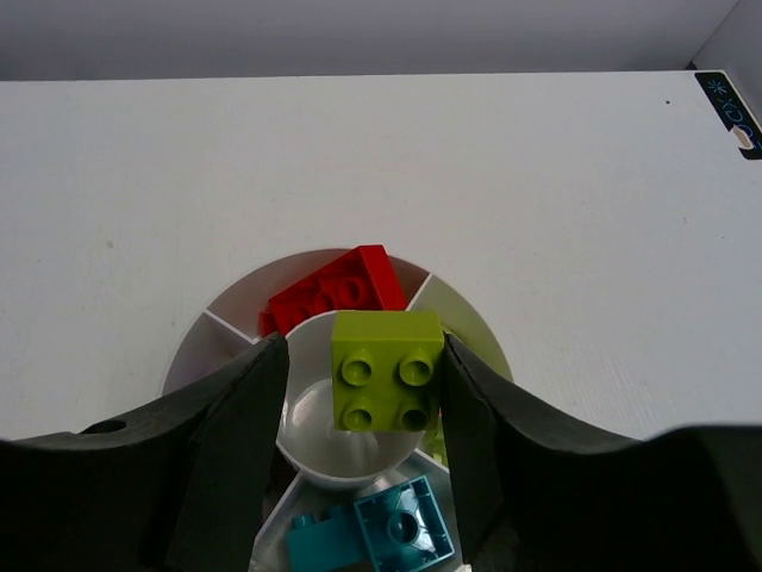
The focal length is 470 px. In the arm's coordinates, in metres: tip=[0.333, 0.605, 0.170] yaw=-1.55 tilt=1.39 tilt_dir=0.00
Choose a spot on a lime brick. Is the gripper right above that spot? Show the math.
Lime brick: pixel (385, 352)
Spot straight below the gripper: (361, 344)
Gap right in the picture: about 0.005 m
Gap up in the picture: about -0.008 m
Picture right, in the arm's axes = (cos(yaw), sin(yaw)) = (cos(-1.55), sin(-1.55)) = (0.021, -1.000)
Picture up, in the arm's axes = (-sin(yaw), cos(yaw)) = (1.000, 0.021)
Move = gap right * picture right + gap up * picture up = 0.005 * (0.021, -1.000) + (-0.008) * (1.000, 0.021) = (-0.008, -0.005) m
Goal = tip + move = (0.333, 0.605) + (-0.008, -0.005) = (0.325, 0.600) m
Distance to move = sqrt((-0.008)^2 + (-0.005)^2) = 0.009 m
Lined up (within 0.02 m)? 0.009 < 0.02, so yes
